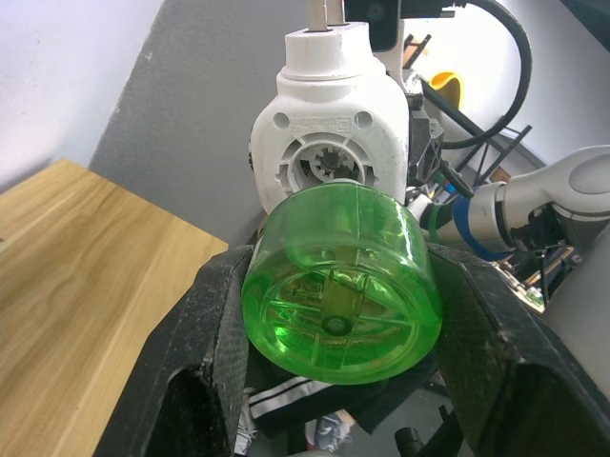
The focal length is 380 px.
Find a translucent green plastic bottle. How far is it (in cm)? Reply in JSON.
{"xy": [341, 305], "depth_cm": 8.3}
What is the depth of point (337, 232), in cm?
8.0
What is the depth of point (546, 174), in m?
0.29
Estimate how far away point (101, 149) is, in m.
0.79
